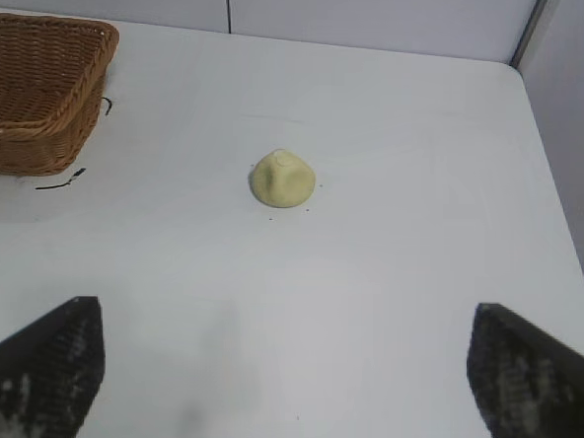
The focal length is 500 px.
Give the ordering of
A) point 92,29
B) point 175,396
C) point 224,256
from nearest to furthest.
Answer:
point 175,396 < point 224,256 < point 92,29

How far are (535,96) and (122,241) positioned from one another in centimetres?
53.5

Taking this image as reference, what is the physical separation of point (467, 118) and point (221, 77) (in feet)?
0.970

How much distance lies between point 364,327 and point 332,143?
22.2cm

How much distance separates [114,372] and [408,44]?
53.5 centimetres

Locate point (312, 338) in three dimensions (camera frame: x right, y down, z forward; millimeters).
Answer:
(15, 90, 381)

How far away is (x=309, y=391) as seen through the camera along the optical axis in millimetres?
354

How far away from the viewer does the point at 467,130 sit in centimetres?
56.4

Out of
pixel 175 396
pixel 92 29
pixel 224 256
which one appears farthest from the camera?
pixel 92 29

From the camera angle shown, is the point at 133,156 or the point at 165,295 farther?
the point at 133,156

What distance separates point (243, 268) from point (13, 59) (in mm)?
369

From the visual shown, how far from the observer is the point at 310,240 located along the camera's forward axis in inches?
17.58

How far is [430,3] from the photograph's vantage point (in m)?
0.622

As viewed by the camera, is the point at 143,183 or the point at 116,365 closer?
the point at 116,365

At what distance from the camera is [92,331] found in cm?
11.4

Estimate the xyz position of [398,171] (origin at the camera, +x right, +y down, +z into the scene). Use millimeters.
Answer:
(108, -49, 514)

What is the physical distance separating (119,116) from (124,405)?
12.94 inches

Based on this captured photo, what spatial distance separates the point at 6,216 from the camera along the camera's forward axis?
0.451m

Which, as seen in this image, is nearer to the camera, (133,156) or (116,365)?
(116,365)

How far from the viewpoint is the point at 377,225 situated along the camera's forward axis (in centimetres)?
46.3

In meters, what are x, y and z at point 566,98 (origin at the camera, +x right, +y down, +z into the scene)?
(0.347, -0.153, 0.644)

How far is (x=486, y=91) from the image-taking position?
2.036 feet

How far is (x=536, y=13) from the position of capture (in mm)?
610
